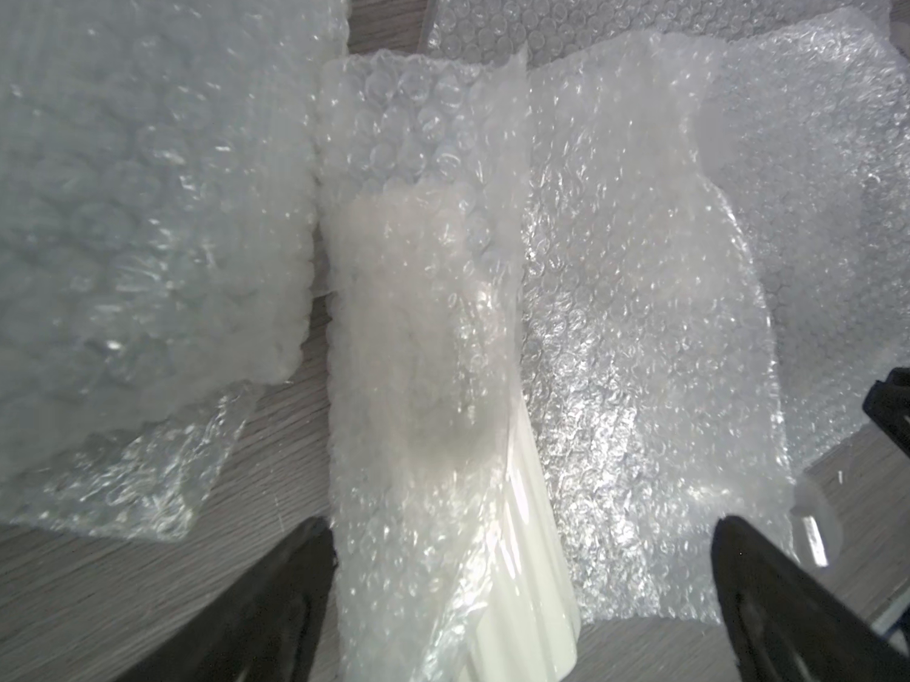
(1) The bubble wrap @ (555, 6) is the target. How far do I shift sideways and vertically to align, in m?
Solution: It needs 0.020 m to the right and 0.124 m up.
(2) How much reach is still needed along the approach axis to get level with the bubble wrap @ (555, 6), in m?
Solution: 0.186 m more.
